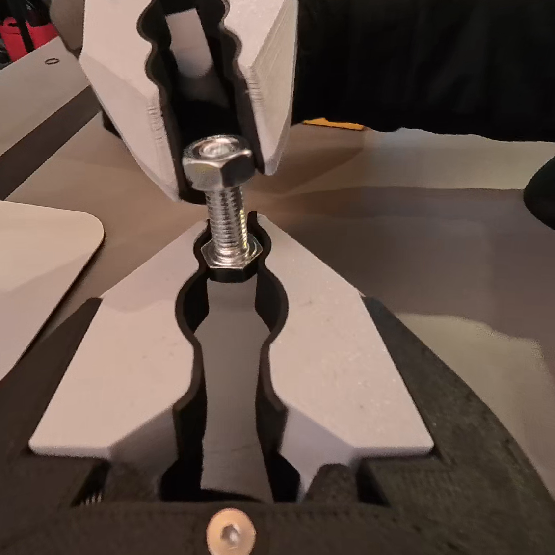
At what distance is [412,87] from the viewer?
263mm

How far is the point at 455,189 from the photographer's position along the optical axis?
33.1 cm

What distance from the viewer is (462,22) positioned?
24.8 cm

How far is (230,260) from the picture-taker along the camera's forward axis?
10.8 cm

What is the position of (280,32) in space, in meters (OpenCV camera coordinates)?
(0.000, -0.069, 0.109)

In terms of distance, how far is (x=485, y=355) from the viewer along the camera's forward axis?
22.7 centimetres

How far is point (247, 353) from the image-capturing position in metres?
0.216

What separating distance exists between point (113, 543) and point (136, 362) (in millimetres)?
33

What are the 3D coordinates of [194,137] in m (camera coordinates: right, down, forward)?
(-0.042, -0.067, 0.182)

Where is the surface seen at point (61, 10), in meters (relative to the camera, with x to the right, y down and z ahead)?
(-0.078, -0.095, 0.129)

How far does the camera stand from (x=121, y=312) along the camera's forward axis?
0.087 metres

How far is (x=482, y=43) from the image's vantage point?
251 millimetres

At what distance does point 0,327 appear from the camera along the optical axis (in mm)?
210
